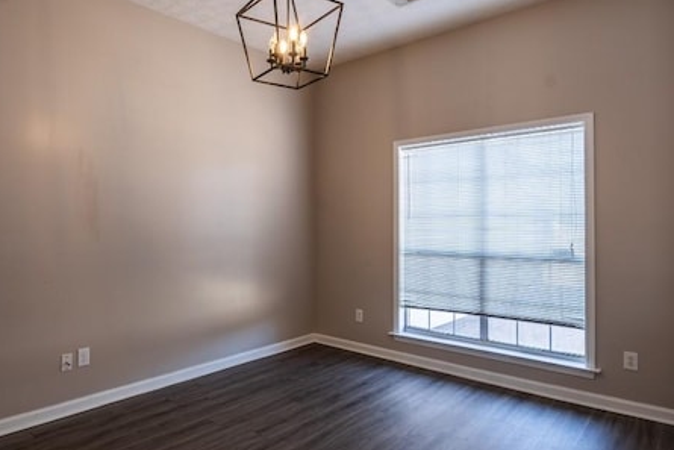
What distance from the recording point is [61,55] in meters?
2.97

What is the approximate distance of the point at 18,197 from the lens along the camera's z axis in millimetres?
2764

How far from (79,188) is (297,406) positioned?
2238mm

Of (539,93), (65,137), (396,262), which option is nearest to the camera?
(65,137)

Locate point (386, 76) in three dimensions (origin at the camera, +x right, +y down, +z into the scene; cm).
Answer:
(49, -149, 447)

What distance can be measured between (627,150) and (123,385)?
4071 millimetres

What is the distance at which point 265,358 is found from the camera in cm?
435

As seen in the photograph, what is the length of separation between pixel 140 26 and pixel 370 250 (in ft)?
9.52

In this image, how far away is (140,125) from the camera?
11.2 feet

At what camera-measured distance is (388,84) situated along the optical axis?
4458 millimetres

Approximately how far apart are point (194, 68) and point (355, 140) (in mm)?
1755

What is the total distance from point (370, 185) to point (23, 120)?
3.02 metres

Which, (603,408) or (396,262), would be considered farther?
(396,262)

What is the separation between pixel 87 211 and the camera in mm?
3109

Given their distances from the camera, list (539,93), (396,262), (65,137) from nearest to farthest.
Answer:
(65,137) < (539,93) < (396,262)

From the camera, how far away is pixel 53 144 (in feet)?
9.64

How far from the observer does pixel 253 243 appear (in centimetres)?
434

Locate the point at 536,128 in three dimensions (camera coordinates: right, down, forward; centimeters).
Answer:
(156, -76, 358)

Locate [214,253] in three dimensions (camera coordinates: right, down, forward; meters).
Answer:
(-1.12, 0.26, 3.97)

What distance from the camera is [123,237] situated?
3.30m

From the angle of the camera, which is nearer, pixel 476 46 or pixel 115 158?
pixel 115 158

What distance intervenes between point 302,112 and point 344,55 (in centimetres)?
75

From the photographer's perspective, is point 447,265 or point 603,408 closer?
point 603,408
